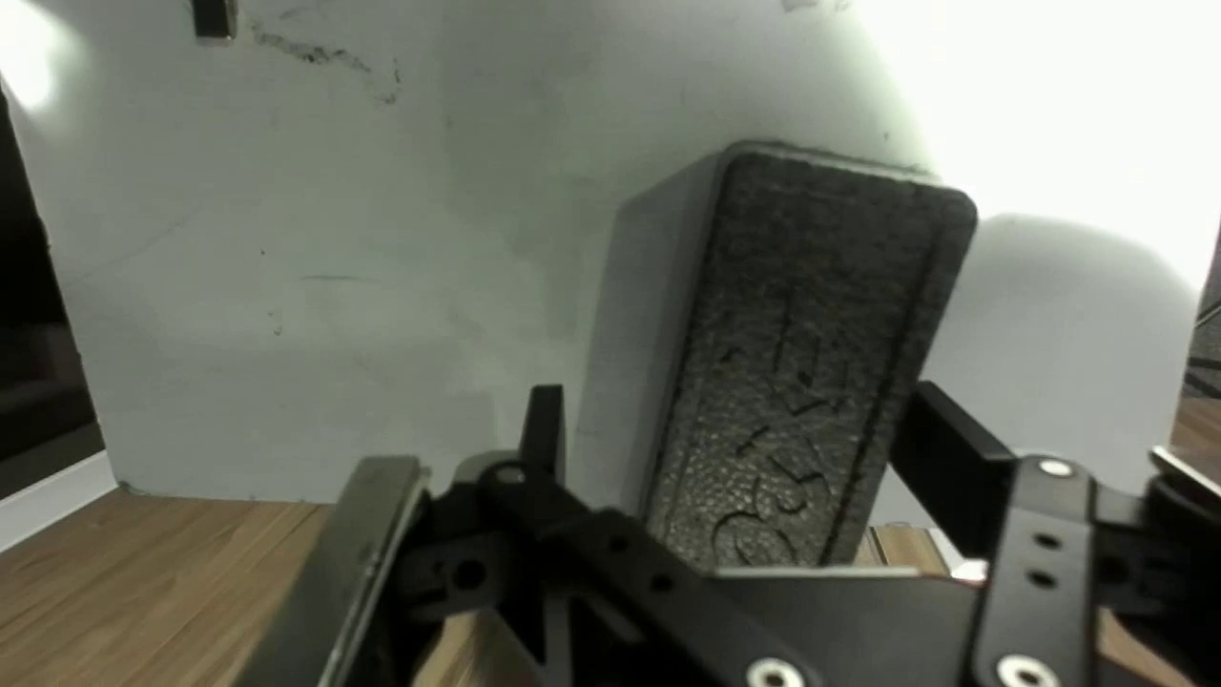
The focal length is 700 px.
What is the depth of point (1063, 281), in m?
0.159
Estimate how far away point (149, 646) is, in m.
0.596
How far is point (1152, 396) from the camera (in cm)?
16.2
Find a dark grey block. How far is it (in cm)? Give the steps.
Pixel: (811, 315)
Opposite edges: (683, 341), (906, 398)
Span in the image = sqrt((906 - 683)**2 + (398 - 341)**2) = 230 px
True span ~ 4.9 cm
Depth = focal length * true span / span in the image = 700 * 4.9 / 230 = 14.9 cm
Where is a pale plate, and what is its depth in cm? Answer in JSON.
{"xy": [381, 220], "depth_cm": 18.6}
